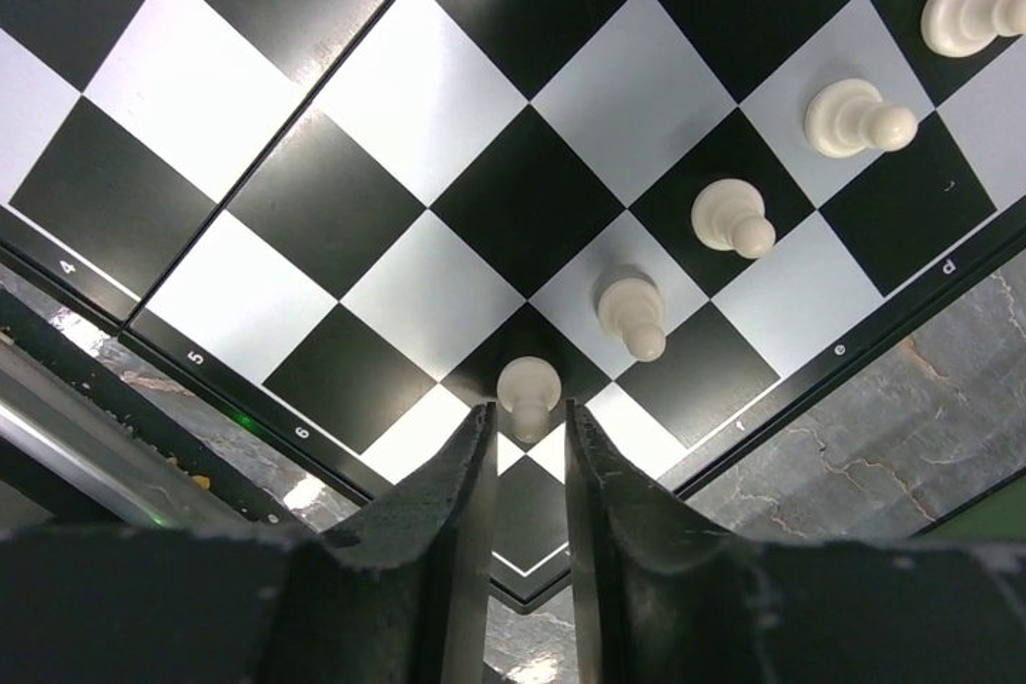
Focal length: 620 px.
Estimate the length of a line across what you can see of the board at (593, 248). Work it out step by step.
Actual size ≈ 23.2 cm
Edges: (9, 248), (998, 248)
Apparent size = 998 − 9 = 989 px
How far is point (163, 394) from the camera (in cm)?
17.2
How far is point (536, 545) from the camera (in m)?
0.182
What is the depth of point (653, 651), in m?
0.056
